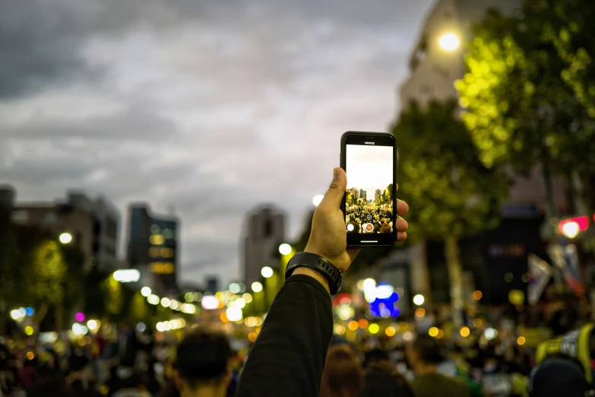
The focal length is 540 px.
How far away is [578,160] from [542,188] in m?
27.7

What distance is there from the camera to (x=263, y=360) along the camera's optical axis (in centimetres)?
147

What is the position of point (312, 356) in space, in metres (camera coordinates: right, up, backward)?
(0.04, -0.44, -1.48)

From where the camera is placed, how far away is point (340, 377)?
429cm

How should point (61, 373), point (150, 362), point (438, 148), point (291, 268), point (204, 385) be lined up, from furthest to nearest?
point (438, 148), point (150, 362), point (61, 373), point (204, 385), point (291, 268)

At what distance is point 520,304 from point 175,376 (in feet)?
127

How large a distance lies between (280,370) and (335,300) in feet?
225

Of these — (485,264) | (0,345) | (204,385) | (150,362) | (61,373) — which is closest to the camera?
(204,385)

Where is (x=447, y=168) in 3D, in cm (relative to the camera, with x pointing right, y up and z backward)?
(969, 194, -3472)

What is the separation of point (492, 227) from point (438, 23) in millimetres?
26693

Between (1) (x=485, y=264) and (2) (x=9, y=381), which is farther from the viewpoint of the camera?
(1) (x=485, y=264)

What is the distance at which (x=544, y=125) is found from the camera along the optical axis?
20938 millimetres

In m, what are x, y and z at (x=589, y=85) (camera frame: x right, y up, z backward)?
(9.79, 3.79, -18.00)

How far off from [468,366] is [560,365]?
362 inches

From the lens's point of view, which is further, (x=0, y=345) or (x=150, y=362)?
(x=150, y=362)

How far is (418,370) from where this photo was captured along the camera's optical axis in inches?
245

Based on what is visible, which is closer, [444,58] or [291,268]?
[291,268]

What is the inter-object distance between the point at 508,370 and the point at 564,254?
1667cm

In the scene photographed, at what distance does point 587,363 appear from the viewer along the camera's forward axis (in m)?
6.21

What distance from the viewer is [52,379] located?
576 centimetres

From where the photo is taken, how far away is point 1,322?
42.2 m

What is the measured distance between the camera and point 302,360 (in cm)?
145

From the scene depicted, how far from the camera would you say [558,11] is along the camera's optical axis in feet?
60.7
